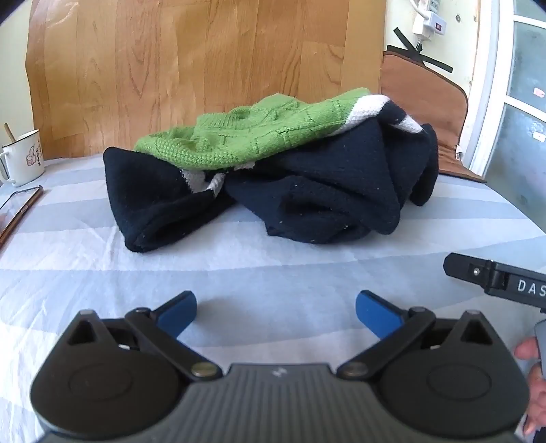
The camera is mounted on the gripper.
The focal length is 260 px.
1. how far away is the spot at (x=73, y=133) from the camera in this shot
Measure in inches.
11.8 in
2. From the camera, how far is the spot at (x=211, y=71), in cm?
32.1 cm
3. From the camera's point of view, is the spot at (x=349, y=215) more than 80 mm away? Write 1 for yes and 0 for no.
1
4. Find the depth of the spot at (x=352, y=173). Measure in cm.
14.2 cm
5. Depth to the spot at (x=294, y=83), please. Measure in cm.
36.4 cm
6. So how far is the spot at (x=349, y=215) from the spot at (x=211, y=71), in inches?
13.0 in
